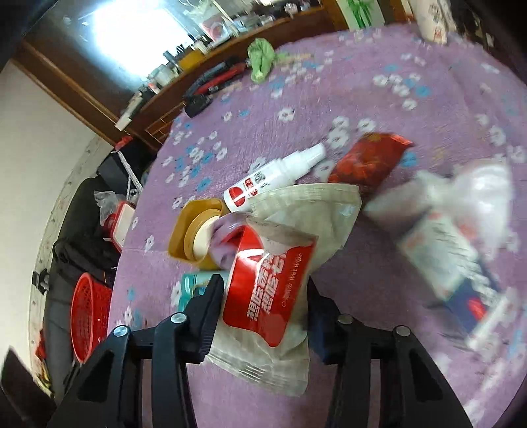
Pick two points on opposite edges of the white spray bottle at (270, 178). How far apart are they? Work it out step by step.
Physical span ~ 10.0 cm
Edge pixels: (224, 203), (326, 149)
Span in pixels = sqrt((326 - 224)**2 + (203 - 149)**2) = 115 px
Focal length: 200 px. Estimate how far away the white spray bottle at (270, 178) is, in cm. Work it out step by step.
Distance = focal length * physical span / span in pixels = 200 * 10.0 / 115 = 17.4 cm
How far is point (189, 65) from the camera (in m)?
0.55
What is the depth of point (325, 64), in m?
0.26
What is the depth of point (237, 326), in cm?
9.6
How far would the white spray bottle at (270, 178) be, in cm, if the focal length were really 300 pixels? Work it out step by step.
Distance = focal length * physical span / span in pixels = 300 * 10.0 / 115 = 26.1 cm
